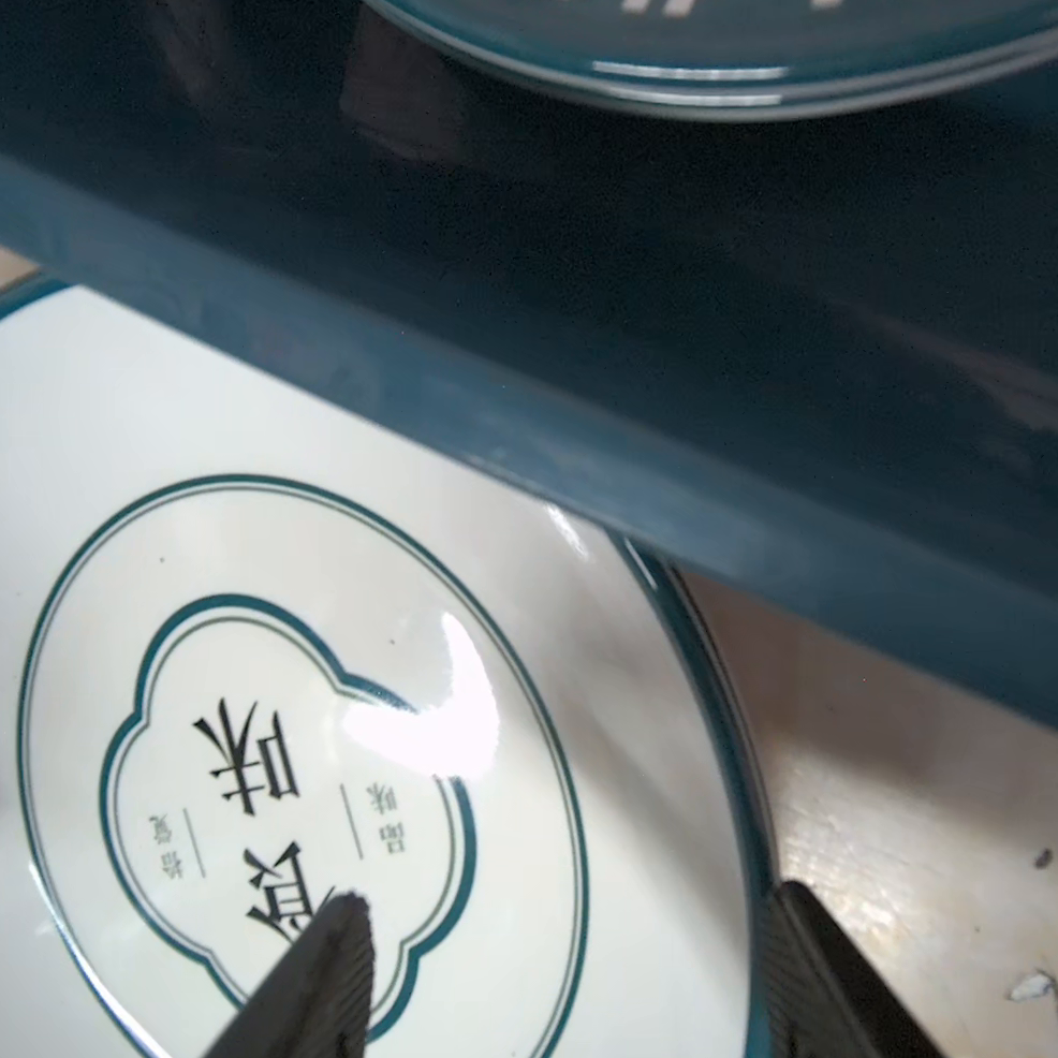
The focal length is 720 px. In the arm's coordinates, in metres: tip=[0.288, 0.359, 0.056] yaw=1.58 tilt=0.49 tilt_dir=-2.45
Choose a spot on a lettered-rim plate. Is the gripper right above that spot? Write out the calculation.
Lettered-rim plate: pixel (245, 612)
Where the gripper would land: (609, 826)
Error right in the picture ≈ -0.072 m
Error up in the picture ≈ 0.029 m
Picture right, in the arm's axes = (cos(yaw), sin(yaw)) = (cos(1.58), sin(1.58)) = (-0.009, 1.000)
Picture up, in the arm's axes = (-sin(yaw), cos(yaw)) = (-1.000, -0.009)
Move = error right × picture right + error up × picture up = -0.072 × (-0.009, 1.000) + 0.029 × (-1.000, -0.009) = (-0.028, -0.072) m
New position = tip + move = (0.288, 0.359) + (-0.028, -0.072) = (0.260, 0.287) m
Length of the move = √((-0.028)² + (-0.072)²) = 0.077 m
Lined up (within 0.02 m)? 0.077 ≥ 0.02, so no
